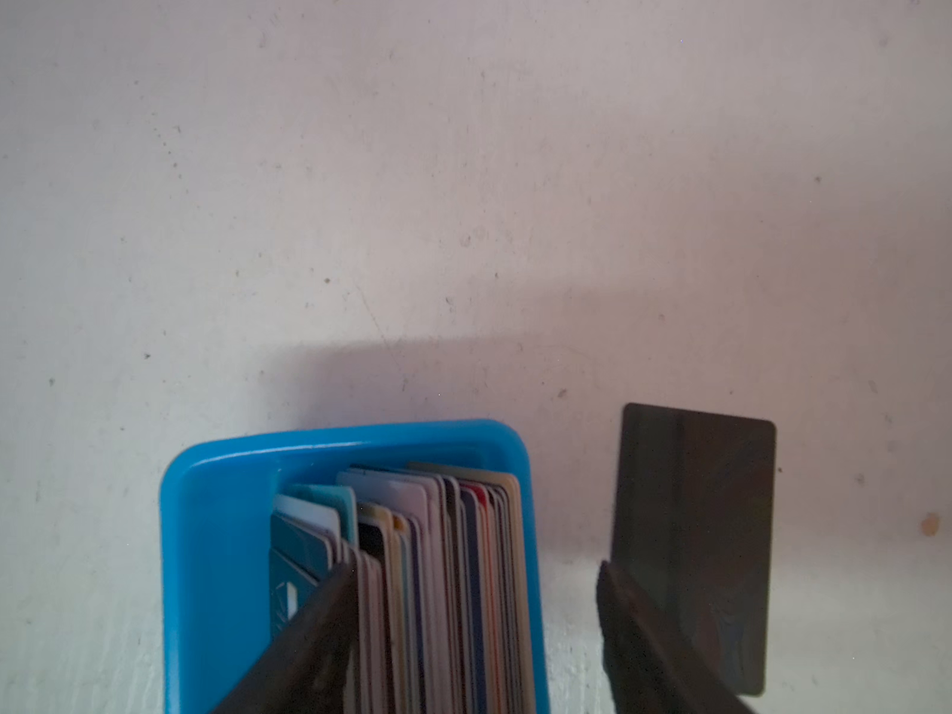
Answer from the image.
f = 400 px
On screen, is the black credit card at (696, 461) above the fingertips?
Yes.
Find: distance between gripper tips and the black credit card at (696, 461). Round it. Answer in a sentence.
The distance from the fingertips to the black credit card at (696, 461) is 4 inches.
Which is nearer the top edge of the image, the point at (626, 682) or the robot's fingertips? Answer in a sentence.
The robot's fingertips are closer to the top edge than the point at (626, 682).
